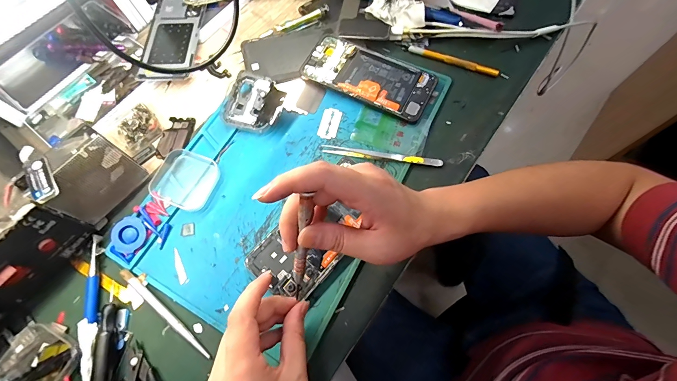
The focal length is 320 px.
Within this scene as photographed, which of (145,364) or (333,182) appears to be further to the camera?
(145,364)

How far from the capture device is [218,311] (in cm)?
31.9

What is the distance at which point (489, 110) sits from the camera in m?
0.38

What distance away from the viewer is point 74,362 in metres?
0.30

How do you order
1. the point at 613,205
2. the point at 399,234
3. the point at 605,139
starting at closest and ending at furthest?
1. the point at 399,234
2. the point at 613,205
3. the point at 605,139

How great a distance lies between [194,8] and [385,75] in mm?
304

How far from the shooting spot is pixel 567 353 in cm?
33.8

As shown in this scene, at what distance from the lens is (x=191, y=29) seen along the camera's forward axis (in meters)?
0.45

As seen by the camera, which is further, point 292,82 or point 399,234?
point 292,82

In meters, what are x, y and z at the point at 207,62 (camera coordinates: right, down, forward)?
(-0.121, -0.118, 0.294)

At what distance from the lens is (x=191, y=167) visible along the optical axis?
0.38m

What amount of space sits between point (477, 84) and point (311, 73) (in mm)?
210

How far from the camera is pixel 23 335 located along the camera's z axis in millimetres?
323

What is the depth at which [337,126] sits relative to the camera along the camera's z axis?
0.39 meters

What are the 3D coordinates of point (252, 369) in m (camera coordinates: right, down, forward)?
(-0.058, 0.120, 0.214)

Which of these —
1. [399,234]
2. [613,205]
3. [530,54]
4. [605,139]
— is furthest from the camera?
[605,139]

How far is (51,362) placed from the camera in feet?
1.00

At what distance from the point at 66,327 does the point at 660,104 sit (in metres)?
1.59

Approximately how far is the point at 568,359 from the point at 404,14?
45.0 centimetres

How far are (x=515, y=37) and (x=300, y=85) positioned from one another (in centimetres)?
28.1

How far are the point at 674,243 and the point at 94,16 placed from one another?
74.4cm

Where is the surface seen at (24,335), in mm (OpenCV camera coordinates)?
(-318, 147, 323)

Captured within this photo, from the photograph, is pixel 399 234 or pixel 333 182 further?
pixel 399 234
